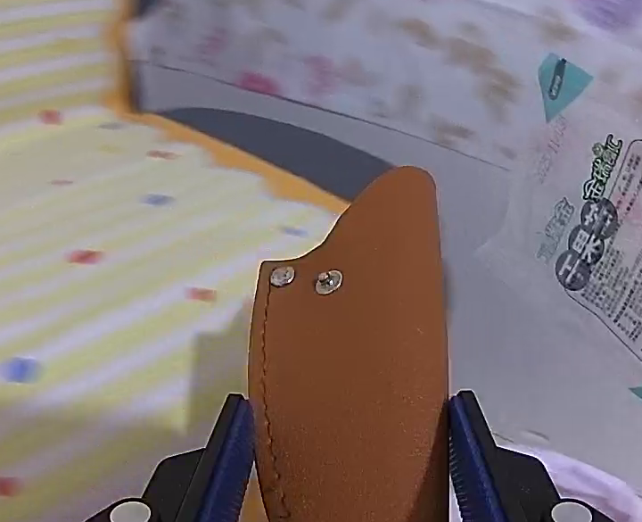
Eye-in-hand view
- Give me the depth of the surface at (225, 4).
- Approximately 0.710 m.
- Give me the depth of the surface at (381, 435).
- Approximately 0.122 m.
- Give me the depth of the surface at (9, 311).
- Approximately 0.248 m.
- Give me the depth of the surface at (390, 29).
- Approximately 0.607 m.
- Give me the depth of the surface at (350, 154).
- Approximately 0.432 m.
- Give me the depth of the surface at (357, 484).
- Approximately 0.116 m.
